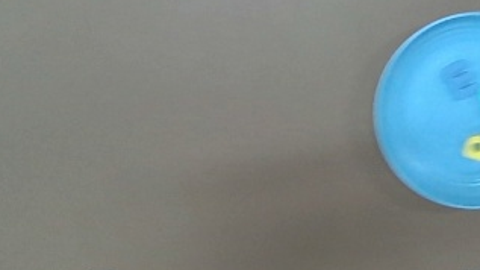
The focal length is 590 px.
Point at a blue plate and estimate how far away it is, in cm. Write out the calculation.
Location: (477, 93)
Opposite edges: (476, 12), (476, 208)
Size in pixels = 208 - 12 = 196 px
Physical size ≈ 19.7 cm
Depth = focal length * physical size / size in pixels = 590 * 19.7 / 196 = 59.3 cm
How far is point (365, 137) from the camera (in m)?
0.608
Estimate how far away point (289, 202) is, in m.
0.614
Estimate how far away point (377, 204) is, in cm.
61.4
